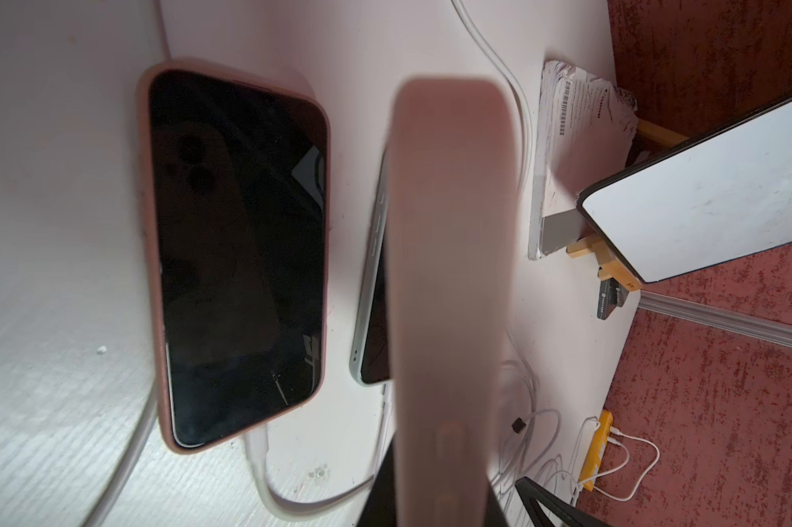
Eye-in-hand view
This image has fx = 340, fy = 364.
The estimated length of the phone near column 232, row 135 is 15.0 cm.
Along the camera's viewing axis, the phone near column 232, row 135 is 13.6 cm out.
